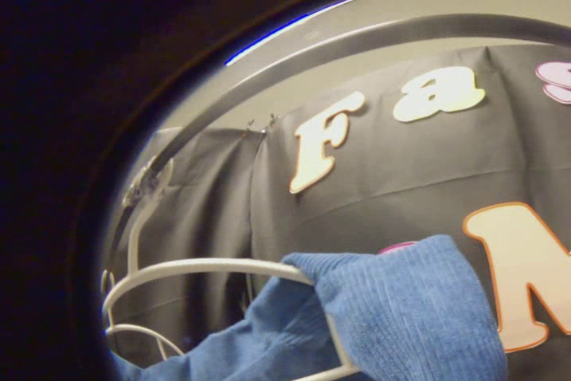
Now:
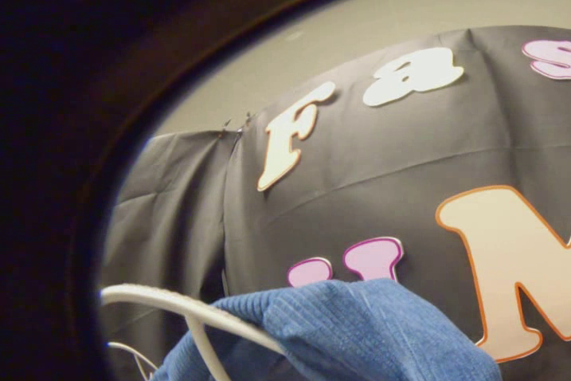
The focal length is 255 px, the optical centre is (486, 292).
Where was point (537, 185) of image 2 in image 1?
[547, 202]
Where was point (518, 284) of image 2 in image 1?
[528, 285]
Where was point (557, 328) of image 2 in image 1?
[561, 323]
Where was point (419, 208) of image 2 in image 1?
[448, 218]
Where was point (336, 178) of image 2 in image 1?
[371, 187]
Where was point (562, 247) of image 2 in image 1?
[566, 255]
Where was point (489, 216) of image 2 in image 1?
[507, 227]
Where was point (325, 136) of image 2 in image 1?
[358, 146]
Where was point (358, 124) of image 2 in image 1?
[390, 138]
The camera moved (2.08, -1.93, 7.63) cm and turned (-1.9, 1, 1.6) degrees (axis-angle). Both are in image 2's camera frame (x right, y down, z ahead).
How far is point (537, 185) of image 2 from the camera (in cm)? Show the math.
Same point in image 1: (547, 202)
Lens distortion: too large to triangulate
Estimated depth ≈ 35.7 cm
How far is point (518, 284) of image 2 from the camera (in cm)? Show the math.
Same point in image 1: (528, 285)
Lens distortion: small
Without the rotation = (528, 285) rotated by (1.9, -1, -1.6) degrees = (523, 275)
Shift in y = 275 - 284 = -9 px, too small to triangulate
Estimated depth ≈ 37.5 cm
